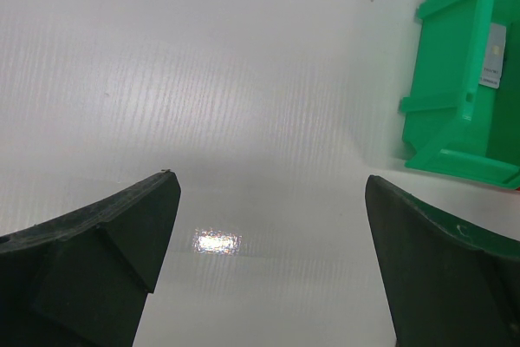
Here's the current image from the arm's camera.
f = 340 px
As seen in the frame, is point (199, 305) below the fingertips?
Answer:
yes
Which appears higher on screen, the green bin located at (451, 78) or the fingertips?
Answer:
the green bin located at (451, 78)
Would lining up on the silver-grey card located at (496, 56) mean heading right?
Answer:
yes
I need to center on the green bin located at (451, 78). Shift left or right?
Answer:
right
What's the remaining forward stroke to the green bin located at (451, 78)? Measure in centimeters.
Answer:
about 12.0 cm
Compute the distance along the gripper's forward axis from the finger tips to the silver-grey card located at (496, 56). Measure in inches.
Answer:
about 7.7 in
